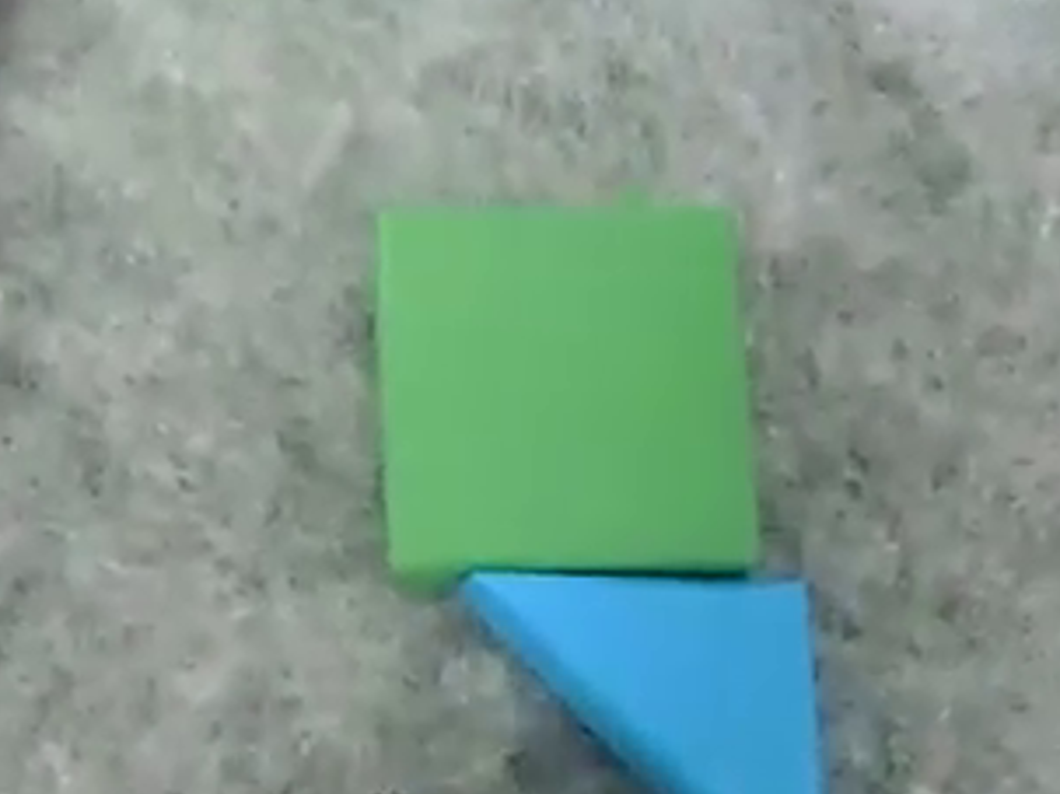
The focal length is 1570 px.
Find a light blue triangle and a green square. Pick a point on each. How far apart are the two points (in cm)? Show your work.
Light blue triangle: pixel (690, 722), depth ≈ 14.8 cm
Green square: pixel (568, 393), depth ≈ 15.1 cm
Difference in the image plane ≈ 3.3 cm
Depth difference = 15.1 - 14.8 = 0.3 cm
Straight-line distance = √(difference in the image plane² + depth difference²) = √(3.3² + 0.3²) = 3.3 cm
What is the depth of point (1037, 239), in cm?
18.2
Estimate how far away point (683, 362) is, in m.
0.153
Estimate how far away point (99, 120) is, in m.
0.155
